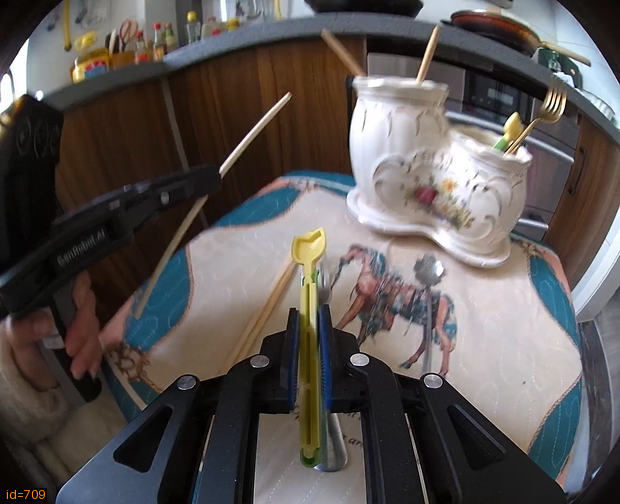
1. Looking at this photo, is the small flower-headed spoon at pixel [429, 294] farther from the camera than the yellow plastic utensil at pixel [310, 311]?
Yep
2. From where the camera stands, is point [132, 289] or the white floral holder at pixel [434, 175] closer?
The white floral holder at pixel [434, 175]
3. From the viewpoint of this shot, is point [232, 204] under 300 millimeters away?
Nope
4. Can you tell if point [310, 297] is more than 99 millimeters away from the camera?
Yep
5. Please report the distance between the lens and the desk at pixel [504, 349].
Roughly 129 millimeters
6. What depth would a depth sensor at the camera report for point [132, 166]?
Roughly 386 millimeters
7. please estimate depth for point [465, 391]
Roughly 115 millimeters
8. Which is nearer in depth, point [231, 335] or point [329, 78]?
Point [231, 335]
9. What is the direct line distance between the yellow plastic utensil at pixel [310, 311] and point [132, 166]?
Roughly 518 millimeters
